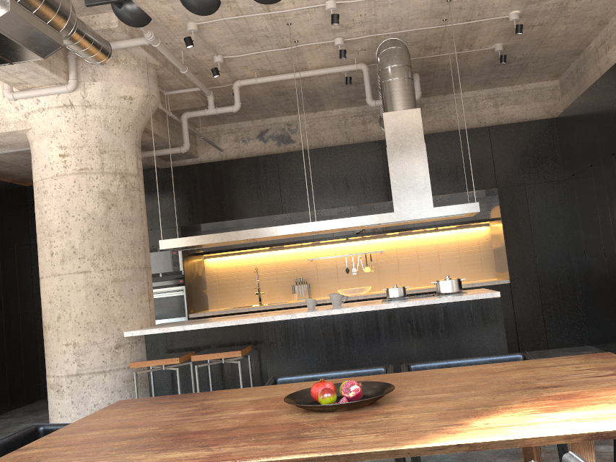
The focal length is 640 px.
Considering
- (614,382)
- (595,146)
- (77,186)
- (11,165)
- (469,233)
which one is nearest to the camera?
(614,382)

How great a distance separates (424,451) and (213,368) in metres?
4.72

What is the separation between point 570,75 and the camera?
8815 millimetres

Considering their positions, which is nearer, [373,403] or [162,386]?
[373,403]

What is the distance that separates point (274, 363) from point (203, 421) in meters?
3.44

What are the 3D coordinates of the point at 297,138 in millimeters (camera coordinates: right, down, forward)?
(-154, -1435, 9840)

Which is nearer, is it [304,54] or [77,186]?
[77,186]

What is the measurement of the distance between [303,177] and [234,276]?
2.08 meters

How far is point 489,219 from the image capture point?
8.99 metres

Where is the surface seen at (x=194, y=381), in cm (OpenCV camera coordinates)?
(-106, 141, 604)

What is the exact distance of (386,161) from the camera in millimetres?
8617

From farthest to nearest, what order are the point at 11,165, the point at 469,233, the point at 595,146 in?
the point at 469,233, the point at 11,165, the point at 595,146

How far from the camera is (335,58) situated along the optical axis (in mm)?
7479

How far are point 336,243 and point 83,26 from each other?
539 centimetres

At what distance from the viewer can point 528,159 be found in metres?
8.38

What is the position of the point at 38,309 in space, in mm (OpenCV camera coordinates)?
(-3786, 1099, 9123)

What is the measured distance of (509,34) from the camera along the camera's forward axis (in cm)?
724

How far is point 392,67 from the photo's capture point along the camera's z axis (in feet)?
20.5

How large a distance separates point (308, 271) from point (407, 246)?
5.06 ft

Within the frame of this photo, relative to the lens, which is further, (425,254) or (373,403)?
(425,254)

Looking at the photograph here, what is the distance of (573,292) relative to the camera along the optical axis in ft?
26.9

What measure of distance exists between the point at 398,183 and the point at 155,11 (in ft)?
9.00

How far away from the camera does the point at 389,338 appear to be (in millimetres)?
5768
